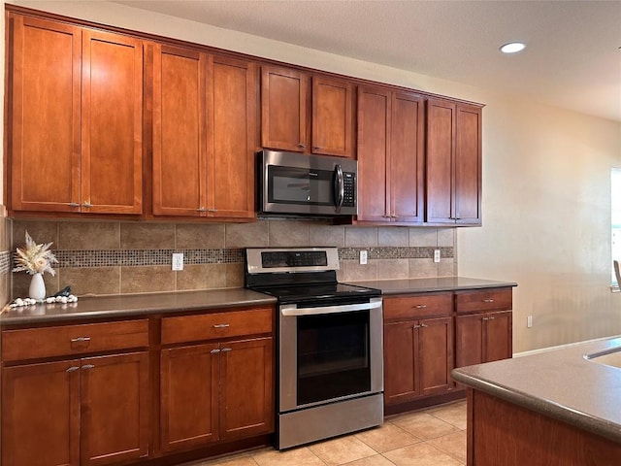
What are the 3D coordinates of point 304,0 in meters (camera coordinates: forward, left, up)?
(2.71, 0.04, 1.42)

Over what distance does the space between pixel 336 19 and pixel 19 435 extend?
9.66 feet

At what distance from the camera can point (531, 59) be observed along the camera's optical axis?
143 inches

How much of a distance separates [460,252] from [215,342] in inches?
104

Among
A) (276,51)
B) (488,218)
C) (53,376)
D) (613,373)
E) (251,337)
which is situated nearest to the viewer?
(613,373)

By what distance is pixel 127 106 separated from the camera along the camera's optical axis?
2523 millimetres

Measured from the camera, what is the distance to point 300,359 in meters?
2.72

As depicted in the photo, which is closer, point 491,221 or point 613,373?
point 613,373

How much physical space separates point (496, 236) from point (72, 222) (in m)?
3.75

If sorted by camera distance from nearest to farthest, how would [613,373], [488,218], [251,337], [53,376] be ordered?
[613,373] → [53,376] → [251,337] → [488,218]

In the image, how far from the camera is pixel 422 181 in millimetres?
3607

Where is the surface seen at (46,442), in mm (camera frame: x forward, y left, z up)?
(2090, 1244, -984)

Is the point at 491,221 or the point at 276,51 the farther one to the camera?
the point at 491,221

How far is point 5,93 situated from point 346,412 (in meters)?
2.64

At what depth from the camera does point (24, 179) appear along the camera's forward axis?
227 centimetres

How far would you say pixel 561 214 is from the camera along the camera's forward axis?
16.4 feet

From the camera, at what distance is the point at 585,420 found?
0.94m

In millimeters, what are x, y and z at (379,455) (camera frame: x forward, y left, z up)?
(2637, -412, -1322)

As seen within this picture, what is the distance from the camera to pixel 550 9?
110 inches

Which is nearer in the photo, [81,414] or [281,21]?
[81,414]

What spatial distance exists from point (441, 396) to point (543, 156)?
9.60 feet

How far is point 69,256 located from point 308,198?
1.53 meters

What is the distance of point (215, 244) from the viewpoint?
10.1 feet
